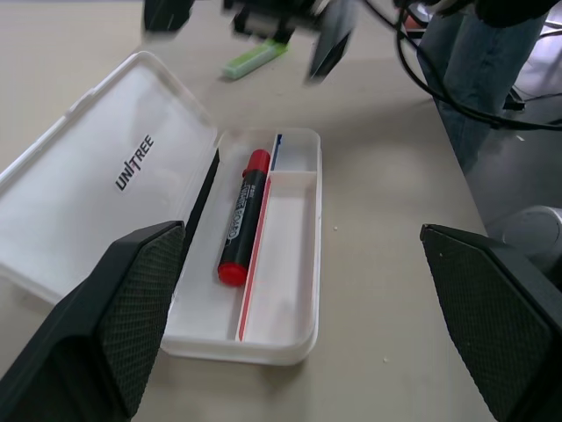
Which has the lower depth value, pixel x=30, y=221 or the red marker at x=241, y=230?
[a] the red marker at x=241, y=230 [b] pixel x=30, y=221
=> [b]
